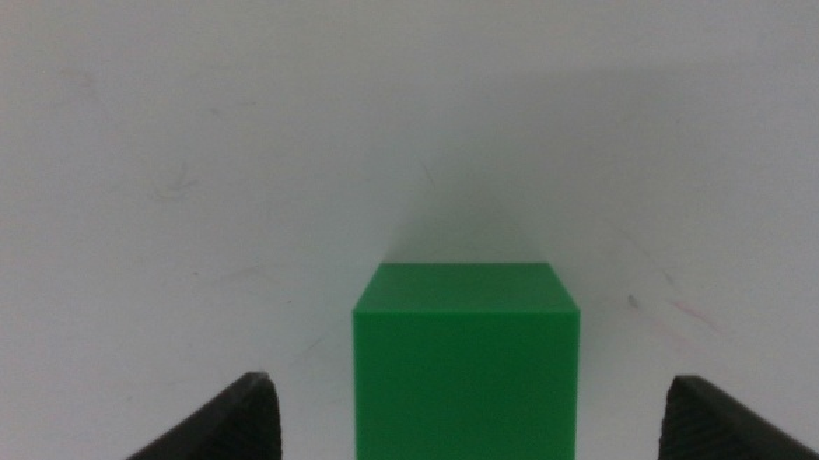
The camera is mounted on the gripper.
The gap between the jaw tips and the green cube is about 2.4 centimetres.
